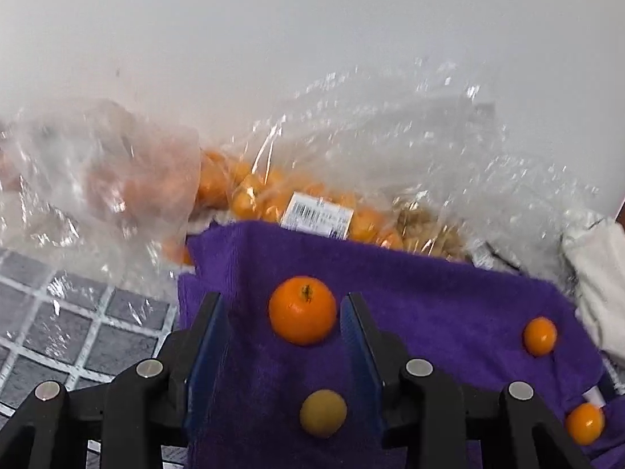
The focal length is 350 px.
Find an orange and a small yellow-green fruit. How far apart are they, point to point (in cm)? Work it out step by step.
Orange: pixel (303, 306), depth ≈ 19.9 cm
Small yellow-green fruit: pixel (322, 415), depth ≈ 15.3 cm
Offset in the image plane ≈ 4.6 cm
Depth offset = 19.9 - 15.3 = 4.6 cm
Straight-line distance = sqrt(offset in the image plane^2 + depth offset^2) = sqrt(4.6^2 + 4.6^2) = 6.5 cm
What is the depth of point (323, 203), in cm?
32.1
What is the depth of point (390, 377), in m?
0.074
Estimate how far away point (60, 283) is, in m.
0.190
